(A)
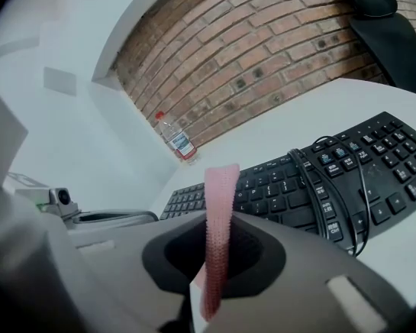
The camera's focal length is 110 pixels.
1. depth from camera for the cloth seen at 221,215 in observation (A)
84 mm or so.
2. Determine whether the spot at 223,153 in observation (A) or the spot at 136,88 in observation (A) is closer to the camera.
The spot at 223,153 in observation (A) is nearer the lens.
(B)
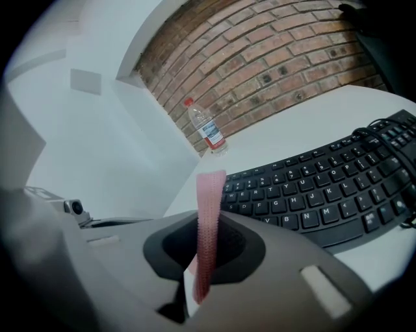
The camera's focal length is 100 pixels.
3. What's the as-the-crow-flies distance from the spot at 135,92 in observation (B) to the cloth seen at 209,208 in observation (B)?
Around 702 mm, point to point.
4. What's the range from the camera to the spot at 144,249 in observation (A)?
Depth: 46 mm.
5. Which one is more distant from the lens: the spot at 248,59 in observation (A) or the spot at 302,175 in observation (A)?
The spot at 248,59 in observation (A) is the more distant one.
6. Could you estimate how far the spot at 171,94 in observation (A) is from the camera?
472 mm from the camera.
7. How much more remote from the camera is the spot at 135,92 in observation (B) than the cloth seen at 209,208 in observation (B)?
Around 329 mm deeper.
